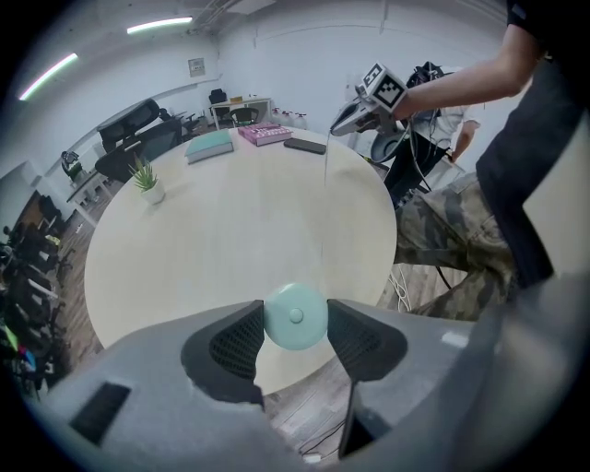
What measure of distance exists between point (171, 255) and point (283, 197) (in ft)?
0.790

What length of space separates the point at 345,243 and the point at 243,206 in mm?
206

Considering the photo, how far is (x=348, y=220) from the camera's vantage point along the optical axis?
10.08 inches

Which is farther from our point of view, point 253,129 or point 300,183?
point 253,129

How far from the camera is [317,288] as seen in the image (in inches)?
7.15

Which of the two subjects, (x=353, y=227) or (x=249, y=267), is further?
(x=353, y=227)

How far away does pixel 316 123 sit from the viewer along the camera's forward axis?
2183mm

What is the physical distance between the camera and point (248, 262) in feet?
0.658

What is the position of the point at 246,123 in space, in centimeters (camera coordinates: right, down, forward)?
(-90.7, -200.5, 212.8)

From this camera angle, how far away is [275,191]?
299 mm

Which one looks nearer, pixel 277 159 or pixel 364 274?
pixel 364 274

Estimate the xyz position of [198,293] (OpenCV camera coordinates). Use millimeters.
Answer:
(-138, 88, 166)

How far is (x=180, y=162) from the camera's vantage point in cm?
40.4

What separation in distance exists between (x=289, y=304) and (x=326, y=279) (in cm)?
8.8

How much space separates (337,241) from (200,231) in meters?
0.247

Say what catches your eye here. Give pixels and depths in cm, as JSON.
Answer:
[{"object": "round pale-green tape measure", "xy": [295, 317], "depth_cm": 10.9}]

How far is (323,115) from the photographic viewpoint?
6.565ft

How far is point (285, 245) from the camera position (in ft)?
0.722
